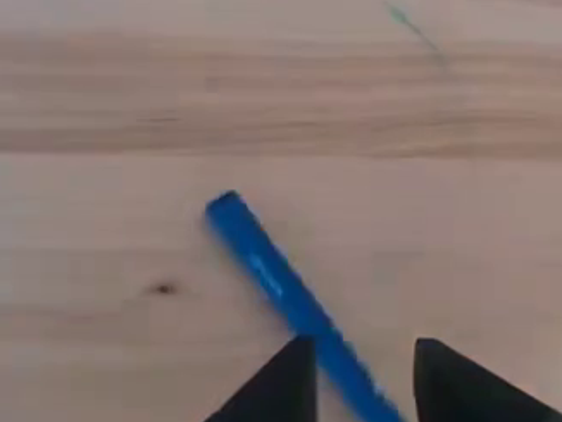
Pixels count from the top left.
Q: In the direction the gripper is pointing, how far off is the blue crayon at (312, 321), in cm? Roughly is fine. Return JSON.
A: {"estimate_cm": 2}
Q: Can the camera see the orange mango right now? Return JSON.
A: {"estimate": false}
